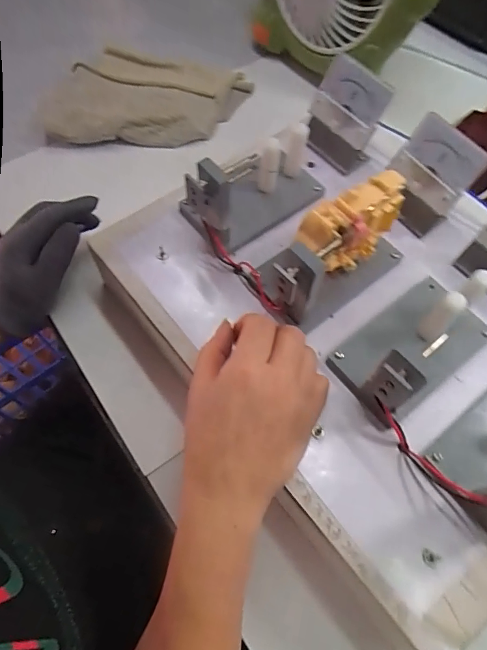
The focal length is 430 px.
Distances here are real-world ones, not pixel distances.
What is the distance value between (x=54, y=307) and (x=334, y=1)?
47.5 cm

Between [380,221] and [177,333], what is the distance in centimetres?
17.6

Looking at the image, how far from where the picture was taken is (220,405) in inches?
10.64

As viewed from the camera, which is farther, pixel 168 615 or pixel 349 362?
pixel 349 362

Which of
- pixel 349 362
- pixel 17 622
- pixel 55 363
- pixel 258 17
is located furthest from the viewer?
pixel 55 363

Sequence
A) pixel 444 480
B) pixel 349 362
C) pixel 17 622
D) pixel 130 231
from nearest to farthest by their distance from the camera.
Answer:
pixel 17 622 < pixel 444 480 < pixel 349 362 < pixel 130 231

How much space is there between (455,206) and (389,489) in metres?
0.256

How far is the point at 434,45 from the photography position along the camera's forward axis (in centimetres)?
63.9

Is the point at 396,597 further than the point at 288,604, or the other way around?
the point at 288,604

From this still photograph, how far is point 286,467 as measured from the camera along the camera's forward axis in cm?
28.3

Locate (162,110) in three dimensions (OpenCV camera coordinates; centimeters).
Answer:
(-9.6, -25.5, 51.7)

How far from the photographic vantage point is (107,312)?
43.1 centimetres

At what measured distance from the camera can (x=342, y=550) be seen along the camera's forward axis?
0.277 m

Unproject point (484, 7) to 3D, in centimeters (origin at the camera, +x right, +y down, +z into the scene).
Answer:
(33.5, -44.2, 60.5)

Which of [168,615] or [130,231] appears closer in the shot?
[168,615]

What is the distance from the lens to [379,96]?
1.216 feet

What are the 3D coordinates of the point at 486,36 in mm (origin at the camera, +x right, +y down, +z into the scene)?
(352, -419, 630)

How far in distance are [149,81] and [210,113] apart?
0.298 ft

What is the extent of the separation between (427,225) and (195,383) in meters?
0.246

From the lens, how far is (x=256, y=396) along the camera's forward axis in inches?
10.56

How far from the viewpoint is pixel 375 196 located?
0.309 m

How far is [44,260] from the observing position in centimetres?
38.1

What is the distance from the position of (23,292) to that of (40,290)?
14 mm
